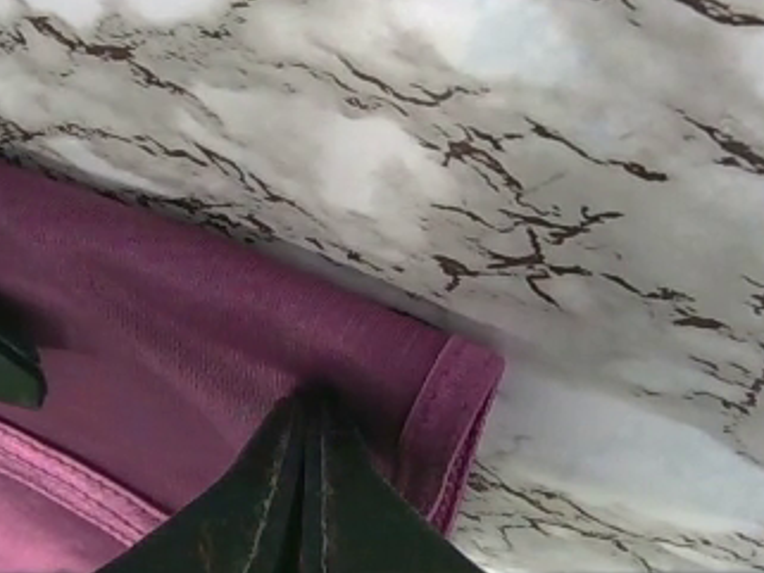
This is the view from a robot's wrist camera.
The cloth located at <177, 334> sits 0.025 metres from the gripper's fingertips.
